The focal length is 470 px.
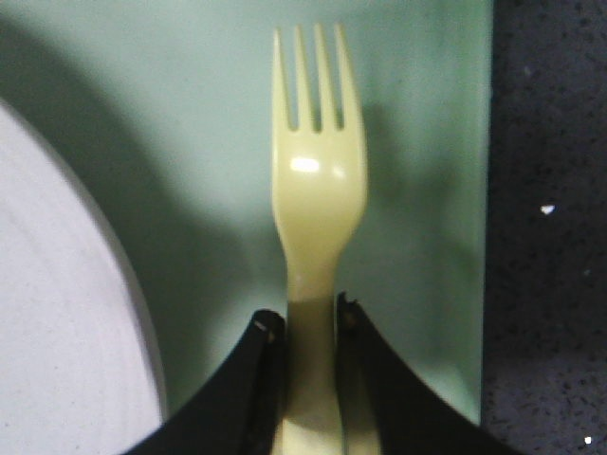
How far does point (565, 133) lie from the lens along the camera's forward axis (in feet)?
0.423

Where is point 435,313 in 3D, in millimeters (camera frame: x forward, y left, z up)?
(137, -39, -28)

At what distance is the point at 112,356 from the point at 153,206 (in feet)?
0.151

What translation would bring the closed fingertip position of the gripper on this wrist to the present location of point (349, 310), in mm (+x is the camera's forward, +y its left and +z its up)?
(-7, -9, 10)

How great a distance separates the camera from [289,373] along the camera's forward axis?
0.349 feet

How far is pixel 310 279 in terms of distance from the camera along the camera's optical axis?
0.353 ft

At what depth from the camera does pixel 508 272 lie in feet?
0.446

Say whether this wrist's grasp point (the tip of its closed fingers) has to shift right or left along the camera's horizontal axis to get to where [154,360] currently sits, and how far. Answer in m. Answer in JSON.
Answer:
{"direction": "left", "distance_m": 0.041}

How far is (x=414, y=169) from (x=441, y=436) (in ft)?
0.269

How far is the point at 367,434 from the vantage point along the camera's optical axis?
73mm

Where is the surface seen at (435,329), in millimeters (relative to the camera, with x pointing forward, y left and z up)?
(137, -40, -33)

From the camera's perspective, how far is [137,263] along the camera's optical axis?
0.147 meters

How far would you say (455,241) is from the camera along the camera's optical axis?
0.435ft

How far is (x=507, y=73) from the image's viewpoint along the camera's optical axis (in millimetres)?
128

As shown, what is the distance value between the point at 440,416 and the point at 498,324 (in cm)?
7.9

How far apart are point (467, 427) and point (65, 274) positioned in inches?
4.81

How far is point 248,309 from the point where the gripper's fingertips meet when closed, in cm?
3.4

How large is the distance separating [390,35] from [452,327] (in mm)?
84

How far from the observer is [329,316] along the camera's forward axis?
0.108m

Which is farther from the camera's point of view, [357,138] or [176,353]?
[176,353]

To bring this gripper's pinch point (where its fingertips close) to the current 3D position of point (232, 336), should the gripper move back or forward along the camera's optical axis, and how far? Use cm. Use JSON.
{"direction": "forward", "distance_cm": 3.0}

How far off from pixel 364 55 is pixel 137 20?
6.6 centimetres

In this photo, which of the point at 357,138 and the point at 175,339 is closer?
the point at 357,138

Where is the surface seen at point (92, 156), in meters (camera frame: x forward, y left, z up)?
(0.143, 0.063, 0.018)
